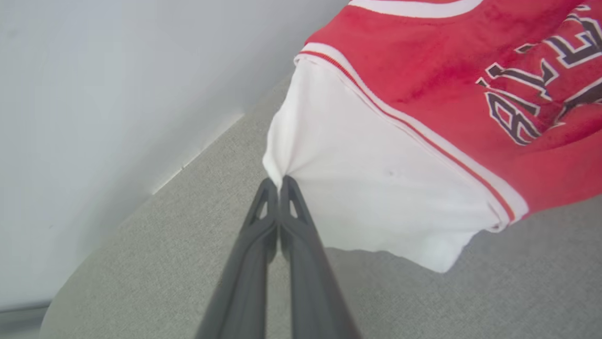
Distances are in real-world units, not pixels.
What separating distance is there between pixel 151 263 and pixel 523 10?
1.401ft

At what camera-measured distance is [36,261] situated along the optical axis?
0.479 metres

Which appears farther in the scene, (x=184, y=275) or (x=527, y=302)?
(x=184, y=275)

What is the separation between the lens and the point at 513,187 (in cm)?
15.0

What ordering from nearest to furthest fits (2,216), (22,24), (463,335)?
(463,335)
(22,24)
(2,216)

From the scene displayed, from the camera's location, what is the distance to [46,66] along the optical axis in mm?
276

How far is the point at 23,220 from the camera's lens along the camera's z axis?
39.8cm

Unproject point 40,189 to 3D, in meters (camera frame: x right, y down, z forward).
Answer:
(-0.426, 0.032, 0.379)

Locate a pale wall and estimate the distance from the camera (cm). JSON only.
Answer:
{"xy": [58, 116], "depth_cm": 32.4}

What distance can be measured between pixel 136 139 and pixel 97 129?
2.46 inches

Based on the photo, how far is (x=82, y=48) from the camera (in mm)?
287

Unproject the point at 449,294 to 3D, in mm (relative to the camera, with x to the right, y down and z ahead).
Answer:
(114, 97, 200)

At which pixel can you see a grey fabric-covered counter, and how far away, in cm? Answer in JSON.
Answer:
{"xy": [478, 310], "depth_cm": 19.3}

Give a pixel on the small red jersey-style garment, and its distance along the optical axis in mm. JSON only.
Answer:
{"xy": [426, 74], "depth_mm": 197}

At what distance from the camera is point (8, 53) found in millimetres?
244

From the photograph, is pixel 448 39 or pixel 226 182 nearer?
pixel 448 39

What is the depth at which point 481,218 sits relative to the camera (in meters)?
0.151

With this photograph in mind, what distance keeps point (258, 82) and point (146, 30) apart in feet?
0.730

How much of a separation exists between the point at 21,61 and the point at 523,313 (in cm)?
54.0

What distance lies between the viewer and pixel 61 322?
0.865 feet
